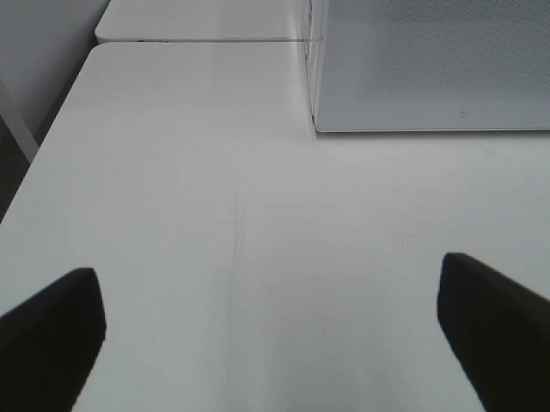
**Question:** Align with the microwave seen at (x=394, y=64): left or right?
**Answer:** Right for the microwave.

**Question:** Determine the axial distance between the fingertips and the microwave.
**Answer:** Still 14.5 inches.

